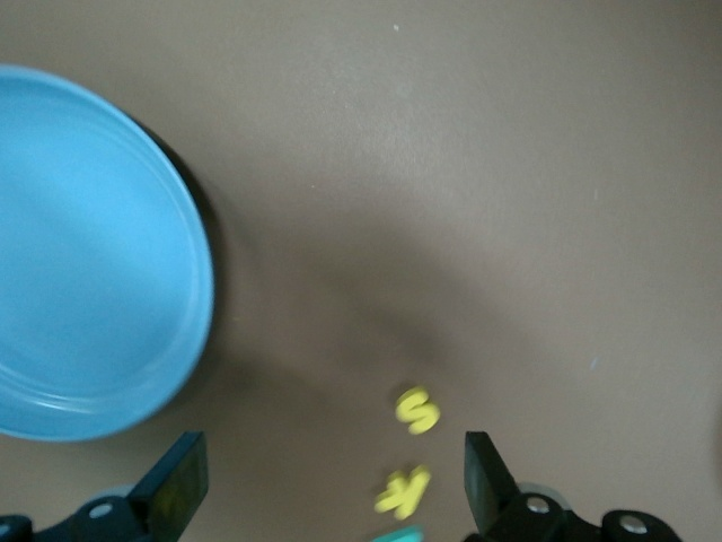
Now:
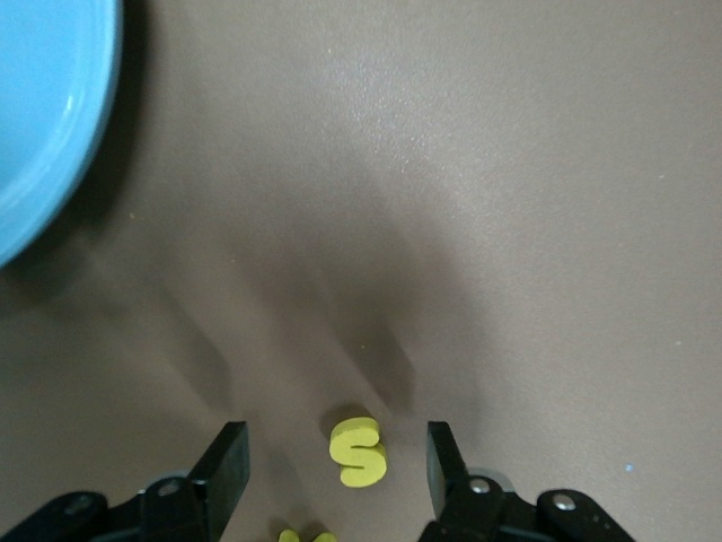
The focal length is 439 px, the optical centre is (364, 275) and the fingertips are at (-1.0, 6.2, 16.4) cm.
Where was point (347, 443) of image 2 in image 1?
[407, 407]
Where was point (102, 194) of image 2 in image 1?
[216, 313]
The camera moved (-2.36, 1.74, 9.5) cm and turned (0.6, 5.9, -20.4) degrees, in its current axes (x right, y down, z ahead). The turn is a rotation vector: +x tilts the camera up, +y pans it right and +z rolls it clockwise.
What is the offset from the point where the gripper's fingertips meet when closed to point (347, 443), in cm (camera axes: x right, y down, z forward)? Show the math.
Same point in image 1: (407, 407)
Lens distortion: small
With the camera's turn undone = (407, 407) rotated by (-0.6, -5.9, 20.4) degrees = (313, 411)
Parallax in x = 313 - 347 = -34 px
Pixels from centre = 313 - 364 = -51 px
Depth = (focal length * move right - pixels from centre * move ahead) / parallax = (439 * (-2.36) - (-51) * 9.5) / (-34) = (-1036.04 - (-484.5)) / (-34) = -551.54 / (-34) = 16.2 cm
Right of the camera = (x - centre x) * depth / focal length = (347 - 364) * 16.2 / 439 = -0.6 cm
Down from the camera = (y - centre y) * depth / focal length = (443 - 275) * 16.2 / 439 = 6.2 cm
From the fingertips = (right, down, depth) - fingertips = (-0.6, 6.2, 16.2) - (-1.0, 6.2, 16.4) = (0.4, 0.0, -0.2) cm
Between the fingers? yes
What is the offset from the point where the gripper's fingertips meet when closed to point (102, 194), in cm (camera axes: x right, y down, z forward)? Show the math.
Same point in image 1: (216, 313)
Lens distortion: small
With the camera's turn undone = (216, 313) rotated by (-0.6, -5.9, 20.4) degrees = (159, 255)
Parallax in y = 255 - 194 = 61 px
Pixels from centre = 255 - 275 = -20 px
Depth = (focal length * move down - pixels from centre * move ahead) / parallax = (439 * 1.74 - (-20) * 9.5) / 61 = (763.86 - (-190)) / 61 = 953.86 / 61 = 15.6 cm
Right of the camera = (x - centre x) * depth / focal length = (102 - 364) * 15.6 / 439 = -9.3 cm
Down from the camera = (y - centre y) * depth / focal length = (194 - 275) * 15.6 / 439 = -2.9 cm
From the fingertips = (right, down, depth) - fingertips = (-9.3, -2.9, 15.6) - (-1.0, 6.2, 16.4) = (-8.3, -9.1, -0.8) cm
Between the fingers? no
